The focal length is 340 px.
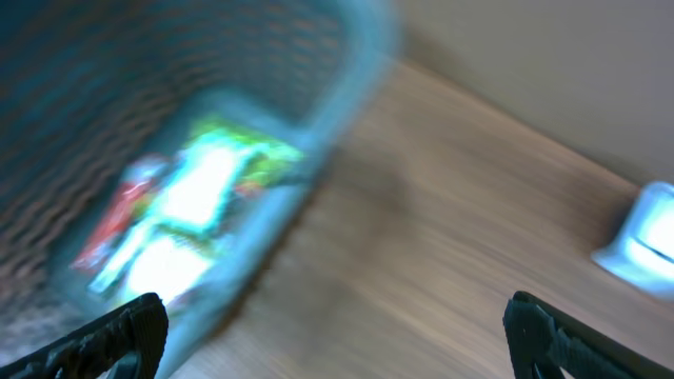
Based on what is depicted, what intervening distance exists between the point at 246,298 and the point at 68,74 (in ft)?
1.071

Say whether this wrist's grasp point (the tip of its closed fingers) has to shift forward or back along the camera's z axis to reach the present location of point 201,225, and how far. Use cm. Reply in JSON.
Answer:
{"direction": "forward", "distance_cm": 31.2}

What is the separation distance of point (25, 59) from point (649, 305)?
81.1cm

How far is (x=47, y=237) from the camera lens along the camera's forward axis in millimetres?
411

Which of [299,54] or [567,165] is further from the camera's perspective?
[567,165]

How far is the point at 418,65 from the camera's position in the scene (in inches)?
23.56

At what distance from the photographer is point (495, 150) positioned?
556 millimetres

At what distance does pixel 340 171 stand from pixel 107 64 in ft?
1.050

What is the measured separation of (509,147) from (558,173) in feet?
0.288

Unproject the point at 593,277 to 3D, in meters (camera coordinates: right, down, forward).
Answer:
(0.377, 0.129, 0.500)

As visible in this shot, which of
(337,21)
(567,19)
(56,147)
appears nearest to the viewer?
(337,21)

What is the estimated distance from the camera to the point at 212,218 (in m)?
0.411

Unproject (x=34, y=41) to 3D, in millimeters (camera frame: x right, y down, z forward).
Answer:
(-276, -135, 308)

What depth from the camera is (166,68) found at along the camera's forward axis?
44.6 centimetres

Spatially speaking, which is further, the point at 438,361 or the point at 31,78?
the point at 438,361

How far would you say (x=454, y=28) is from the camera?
0.500m

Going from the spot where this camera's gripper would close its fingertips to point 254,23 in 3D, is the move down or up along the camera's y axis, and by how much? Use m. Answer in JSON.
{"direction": "up", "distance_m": 0.218}

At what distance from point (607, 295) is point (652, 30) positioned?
35.4 centimetres

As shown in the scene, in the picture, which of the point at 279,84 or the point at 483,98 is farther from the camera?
the point at 483,98

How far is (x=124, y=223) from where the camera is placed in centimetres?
44.1

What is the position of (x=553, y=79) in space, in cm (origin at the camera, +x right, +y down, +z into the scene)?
(30.6, -15.8, 48.1)

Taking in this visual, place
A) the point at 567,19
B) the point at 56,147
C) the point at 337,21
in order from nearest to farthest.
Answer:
the point at 337,21, the point at 56,147, the point at 567,19

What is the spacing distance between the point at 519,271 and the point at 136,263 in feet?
1.685

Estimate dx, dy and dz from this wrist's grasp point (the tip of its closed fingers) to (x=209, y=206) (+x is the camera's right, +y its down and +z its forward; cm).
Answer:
(-15.6, -1.4, 31.9)

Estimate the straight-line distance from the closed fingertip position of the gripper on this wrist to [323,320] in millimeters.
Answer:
391

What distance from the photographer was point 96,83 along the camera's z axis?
0.373 m

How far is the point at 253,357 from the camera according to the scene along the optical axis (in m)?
0.440
